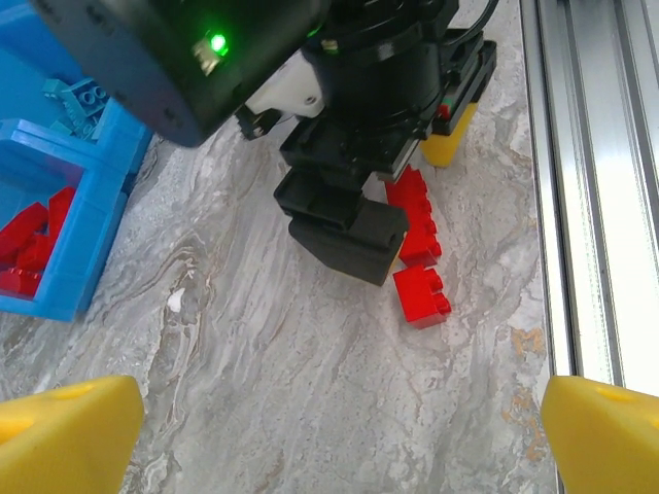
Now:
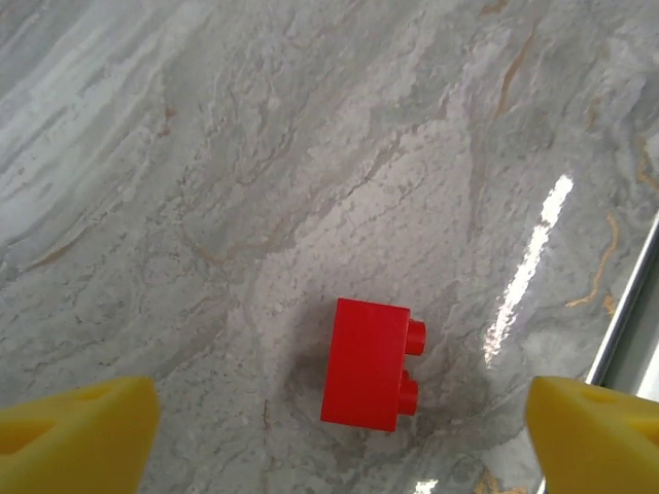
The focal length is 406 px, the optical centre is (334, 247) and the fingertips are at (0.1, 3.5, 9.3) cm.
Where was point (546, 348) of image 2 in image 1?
[512, 257]
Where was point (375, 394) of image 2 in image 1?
[423, 301]
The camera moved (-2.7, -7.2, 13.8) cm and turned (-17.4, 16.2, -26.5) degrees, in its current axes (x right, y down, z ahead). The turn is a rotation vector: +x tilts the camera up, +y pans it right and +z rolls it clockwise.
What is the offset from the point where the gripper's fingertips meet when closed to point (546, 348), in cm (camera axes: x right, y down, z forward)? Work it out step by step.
In image 1: (512, 257)
Lens distortion: small
Without the rotation = (512, 257) rotated by (17.4, -16.2, 26.5) degrees = (398, 188)
Shift in y = 188 - 348 = -160 px
Pixels from centre = 188 - 247 = -59 px
Depth = (focal length × move down - pixels from centre × move ahead) / shift = (406 × (-7.2) - (-59) × 13.8) / (-160) = (-2923.2 - (-814.2)) / (-160) = -2109 / (-160) = 13.2 cm
Right of the camera = (x - centre x) × depth / focal length = (546 - 334) × 13.2 / 406 = 6.9 cm
Down from the camera = (y - centre y) × depth / focal length = (348 - 247) × 13.2 / 406 = 3.3 cm
Offset = (right, down, depth) - fingertips = (6.9, 3.3, 13.2) - (0.1, 3.5, 9.3) = (6.8, -0.2, 3.9) cm
Would the fingertips close on that exact spot? no
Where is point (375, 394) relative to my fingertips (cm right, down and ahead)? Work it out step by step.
In image 1: (423, 301)
Lens distortion: small
Without the rotation = (423, 301) rotated by (17.4, -16.2, 26.5) degrees = (305, 188)
Shift in y = 188 - 394 = -206 px
Pixels from centre = 188 - 247 = -59 px
Depth = (focal length × move down - pixels from centre × move ahead) / shift = (406 × (-7.2) - (-59) × 13.8) / (-206) = (-2923.2 - (-814.2)) / (-206) = -2109 / (-206) = 10.2 cm
Right of the camera = (x - centre x) × depth / focal length = (375 - 334) × 10.2 / 406 = 1.0 cm
Down from the camera = (y - centre y) × depth / focal length = (394 - 247) × 10.2 / 406 = 3.7 cm
Offset = (right, down, depth) - fingertips = (1.0, 3.7, 10.2) - (0.1, 3.5, 9.3) = (0.9, 0.2, 0.9) cm
Would the fingertips close on that exact spot? maybe
